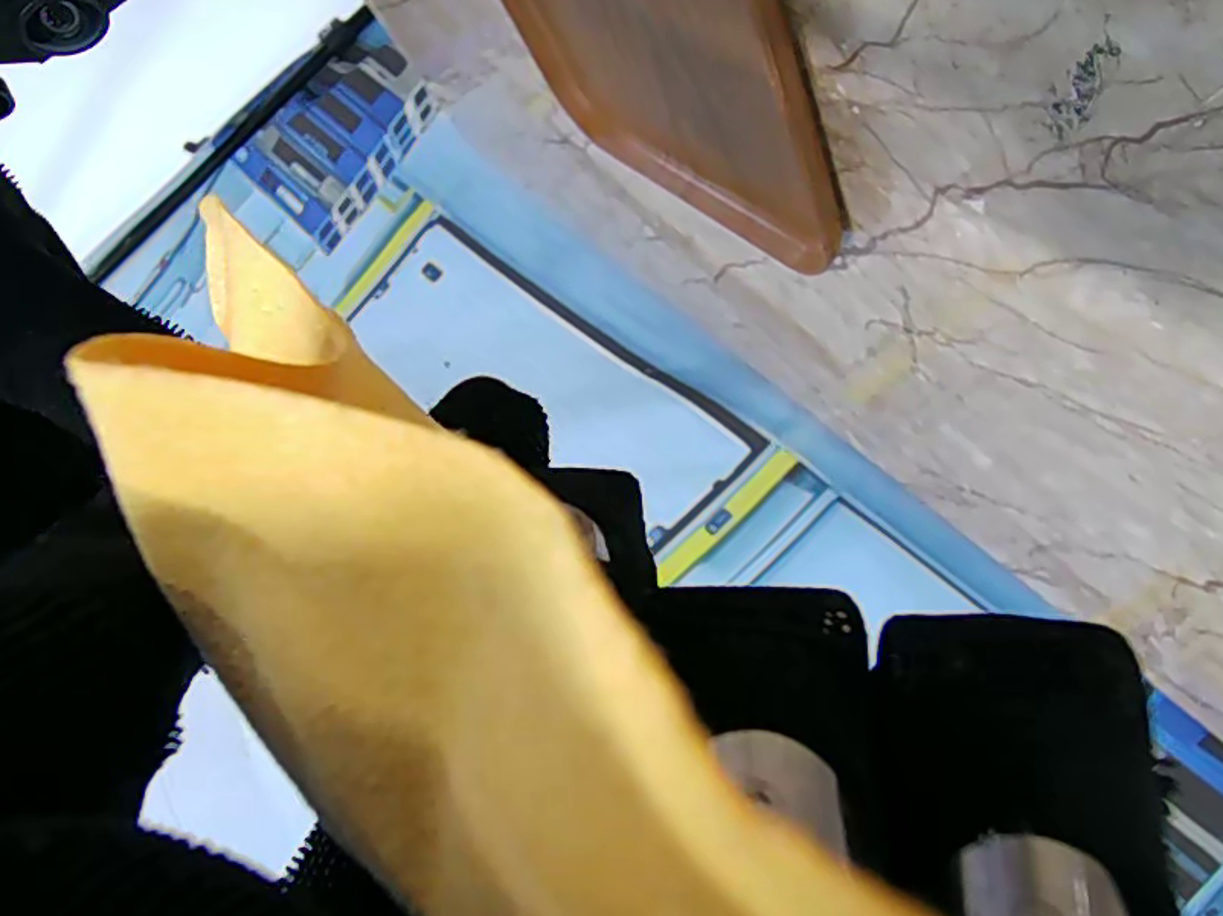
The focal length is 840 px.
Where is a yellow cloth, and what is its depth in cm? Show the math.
Location: (430, 651)
Endpoints: (362, 859), (621, 607)
Apparent span = √((621 − 362)² + (859 − 607)²) = 361 px
Real span ≈ 3.1 cm
Depth = focal length × real span ÷ apparent span = 840 × 3.1 ÷ 361 = 7.2 cm
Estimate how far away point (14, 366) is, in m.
0.132
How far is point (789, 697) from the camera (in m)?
0.076
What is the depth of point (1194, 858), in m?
0.390
